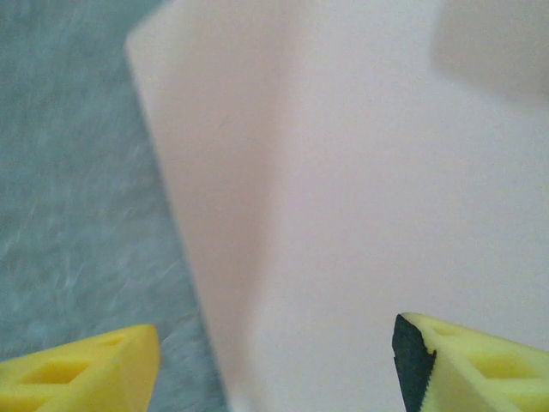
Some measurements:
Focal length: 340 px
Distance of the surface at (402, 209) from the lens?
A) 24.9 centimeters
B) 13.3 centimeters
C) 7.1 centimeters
A)
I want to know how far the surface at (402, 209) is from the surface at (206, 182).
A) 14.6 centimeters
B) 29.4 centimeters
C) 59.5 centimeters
A)
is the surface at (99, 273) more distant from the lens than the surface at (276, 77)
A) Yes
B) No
B)
